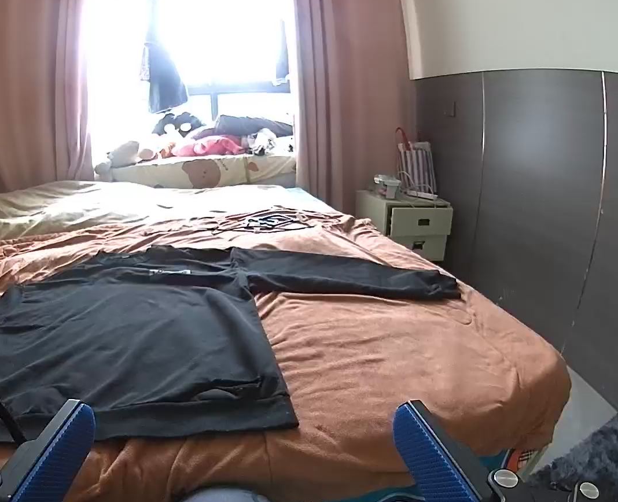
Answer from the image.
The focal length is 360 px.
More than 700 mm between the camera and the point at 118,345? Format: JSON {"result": false}
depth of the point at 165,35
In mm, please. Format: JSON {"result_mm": 1830}
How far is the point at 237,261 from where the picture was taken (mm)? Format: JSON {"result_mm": 819}
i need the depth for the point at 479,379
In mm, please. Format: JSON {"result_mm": 470}
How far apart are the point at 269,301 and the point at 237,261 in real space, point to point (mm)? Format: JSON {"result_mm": 194}
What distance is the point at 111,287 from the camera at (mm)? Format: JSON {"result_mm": 694}
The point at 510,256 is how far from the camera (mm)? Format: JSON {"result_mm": 1633}
